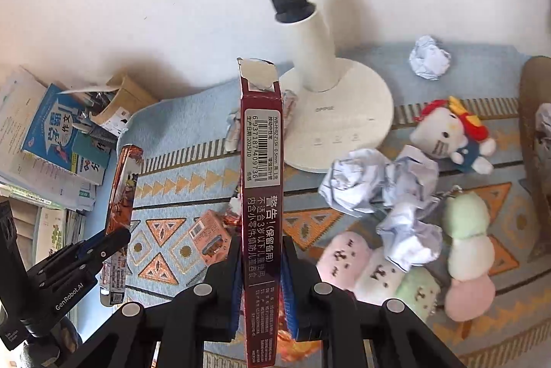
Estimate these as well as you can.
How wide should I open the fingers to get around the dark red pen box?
approx. 17 millimeters
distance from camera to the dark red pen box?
approx. 92 millimeters
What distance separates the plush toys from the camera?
approx. 157 millimeters
